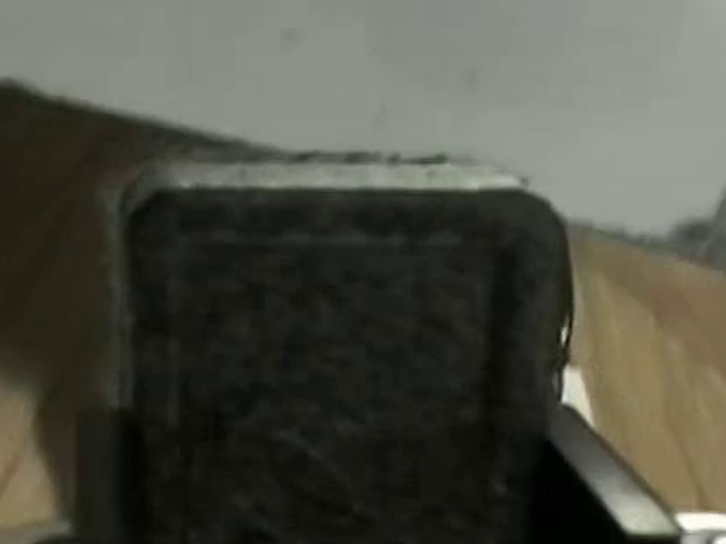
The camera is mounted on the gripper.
Depth of the surface at (91, 441) from the viewer? 5.9 inches.
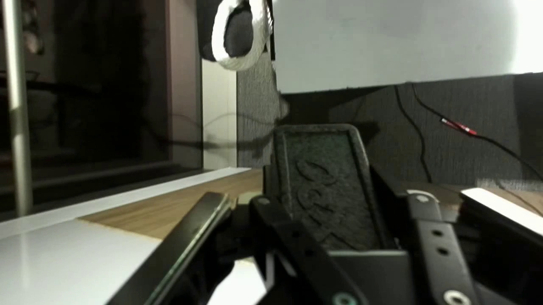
Depth of the surface at (483, 73) from the viewer? 11.3 inches.
